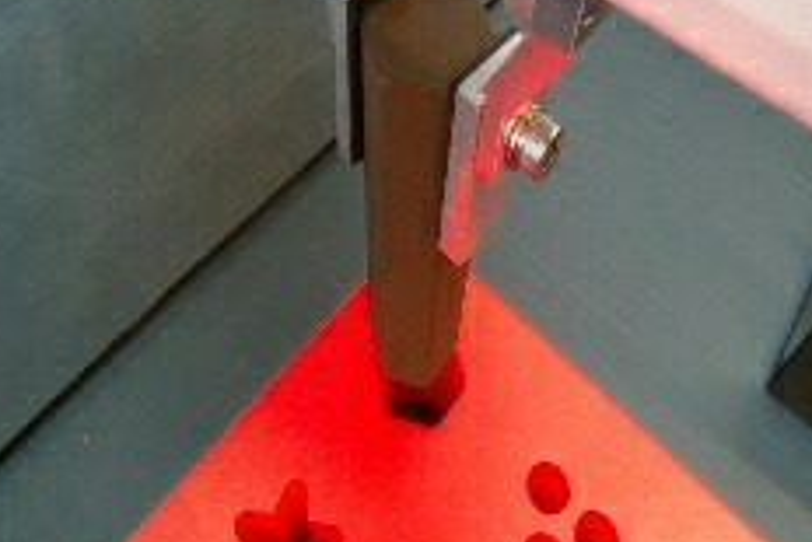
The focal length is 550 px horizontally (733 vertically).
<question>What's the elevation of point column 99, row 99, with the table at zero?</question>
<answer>2.6 inches</answer>
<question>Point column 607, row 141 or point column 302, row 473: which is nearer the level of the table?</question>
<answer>point column 607, row 141</answer>
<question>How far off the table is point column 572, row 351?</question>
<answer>0.0 inches</answer>
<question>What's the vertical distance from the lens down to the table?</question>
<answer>9.4 inches</answer>
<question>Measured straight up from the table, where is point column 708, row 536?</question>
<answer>1.9 inches</answer>
